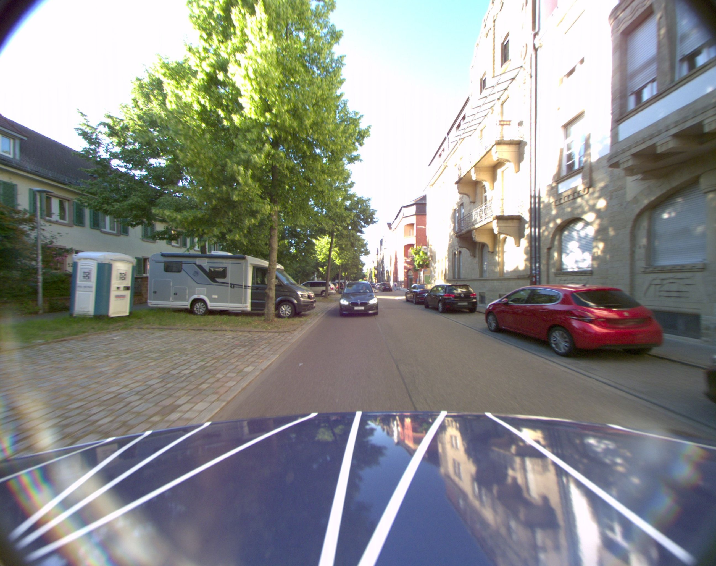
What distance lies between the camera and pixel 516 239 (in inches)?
458

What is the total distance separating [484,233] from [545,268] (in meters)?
4.15

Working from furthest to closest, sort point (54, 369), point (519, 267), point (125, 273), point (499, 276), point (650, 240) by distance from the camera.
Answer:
point (499, 276)
point (519, 267)
point (125, 273)
point (650, 240)
point (54, 369)

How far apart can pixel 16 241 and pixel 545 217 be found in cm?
1966

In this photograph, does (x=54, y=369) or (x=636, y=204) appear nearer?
(x=54, y=369)

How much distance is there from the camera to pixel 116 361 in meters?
5.05

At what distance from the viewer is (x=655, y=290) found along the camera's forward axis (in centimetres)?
642

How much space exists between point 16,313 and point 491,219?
20845 millimetres

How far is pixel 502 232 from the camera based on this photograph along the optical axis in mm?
11623

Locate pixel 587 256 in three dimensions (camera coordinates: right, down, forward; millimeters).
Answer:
(8037, -1039, 8852)

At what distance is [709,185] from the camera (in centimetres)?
533

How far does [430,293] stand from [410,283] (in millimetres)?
30791

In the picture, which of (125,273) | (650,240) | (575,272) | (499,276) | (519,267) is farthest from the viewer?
(499,276)

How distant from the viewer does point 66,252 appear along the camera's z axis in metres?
13.8

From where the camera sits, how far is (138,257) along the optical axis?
18.5 m

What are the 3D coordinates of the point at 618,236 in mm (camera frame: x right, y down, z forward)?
(7438, -1418, 7205)

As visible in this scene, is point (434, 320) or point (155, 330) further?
point (434, 320)

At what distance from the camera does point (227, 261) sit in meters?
10.3

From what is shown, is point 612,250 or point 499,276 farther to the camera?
point 499,276

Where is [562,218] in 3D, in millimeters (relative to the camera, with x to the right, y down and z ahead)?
(7746, -2570, 9607)

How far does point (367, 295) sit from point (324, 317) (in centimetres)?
235

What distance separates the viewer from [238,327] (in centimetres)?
849

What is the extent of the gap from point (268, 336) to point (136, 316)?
18.7 feet
